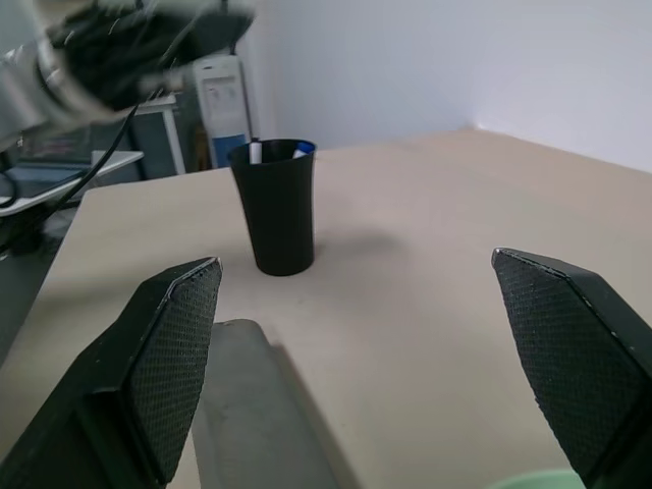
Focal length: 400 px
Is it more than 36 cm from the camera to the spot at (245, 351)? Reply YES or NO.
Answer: NO
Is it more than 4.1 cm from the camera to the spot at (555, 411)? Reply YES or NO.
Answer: YES
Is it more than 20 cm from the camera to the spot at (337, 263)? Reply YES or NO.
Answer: YES
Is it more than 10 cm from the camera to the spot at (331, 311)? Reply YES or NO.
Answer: YES
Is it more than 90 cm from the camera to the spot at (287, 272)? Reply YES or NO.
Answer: NO
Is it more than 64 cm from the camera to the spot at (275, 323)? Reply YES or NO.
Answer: NO
